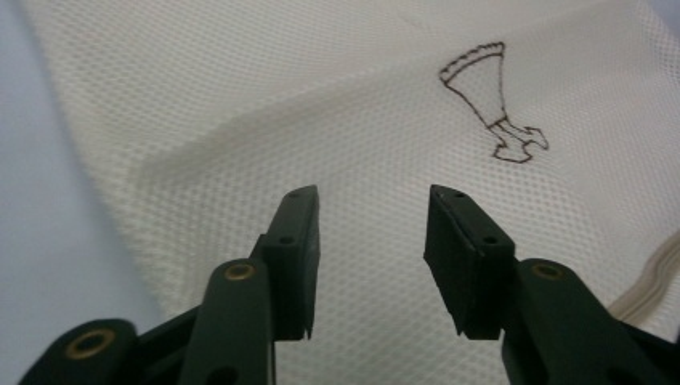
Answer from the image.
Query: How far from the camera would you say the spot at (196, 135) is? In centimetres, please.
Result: It's roughly 15cm from the lens.
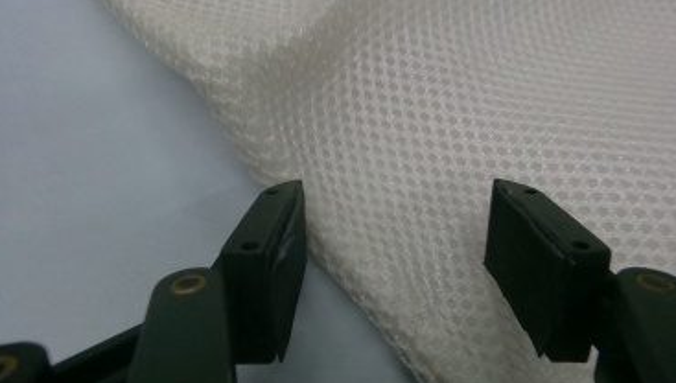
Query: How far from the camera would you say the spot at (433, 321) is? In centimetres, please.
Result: It's roughly 10cm from the lens.
